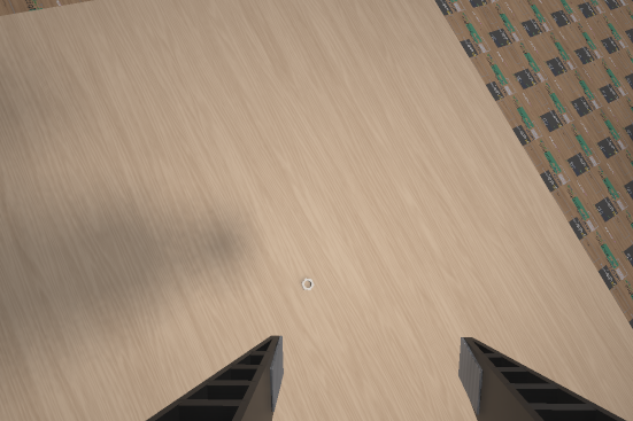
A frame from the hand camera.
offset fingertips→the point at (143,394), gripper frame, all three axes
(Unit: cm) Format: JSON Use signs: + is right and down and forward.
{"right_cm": -20.5, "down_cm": 17.2, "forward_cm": 19.4}
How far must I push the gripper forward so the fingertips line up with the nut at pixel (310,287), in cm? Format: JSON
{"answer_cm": 28.1}
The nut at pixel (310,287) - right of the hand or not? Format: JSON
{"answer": false}
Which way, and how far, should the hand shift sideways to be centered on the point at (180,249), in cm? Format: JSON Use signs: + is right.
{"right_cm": -18.8}
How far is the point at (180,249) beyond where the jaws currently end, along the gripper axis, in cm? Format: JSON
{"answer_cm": 26.6}
